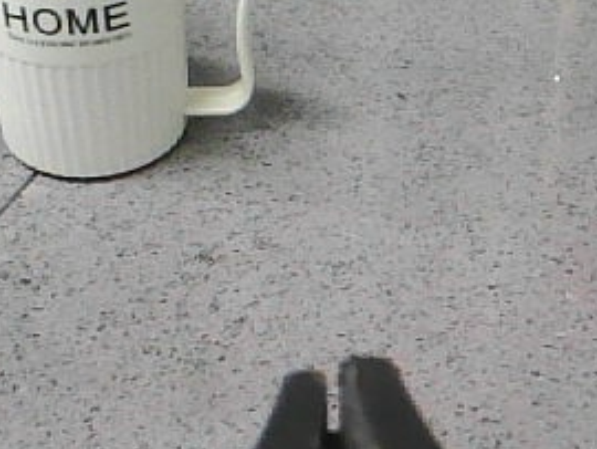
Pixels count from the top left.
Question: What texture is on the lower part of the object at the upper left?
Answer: Vertical ribs

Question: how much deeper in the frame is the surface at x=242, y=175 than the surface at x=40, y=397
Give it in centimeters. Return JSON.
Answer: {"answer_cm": 8.7}

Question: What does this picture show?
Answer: A white mug with a handle and the word HOME on it stands on a speckled grey surface, with the dark tips of a gripper at the bottom edge.

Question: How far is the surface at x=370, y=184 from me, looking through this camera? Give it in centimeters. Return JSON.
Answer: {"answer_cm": 43.2}

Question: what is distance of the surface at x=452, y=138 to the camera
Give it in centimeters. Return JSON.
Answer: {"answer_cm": 45.8}

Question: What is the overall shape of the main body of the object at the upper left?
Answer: Cylindrical

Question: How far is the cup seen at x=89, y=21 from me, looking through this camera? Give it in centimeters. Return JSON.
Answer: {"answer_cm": 38.5}

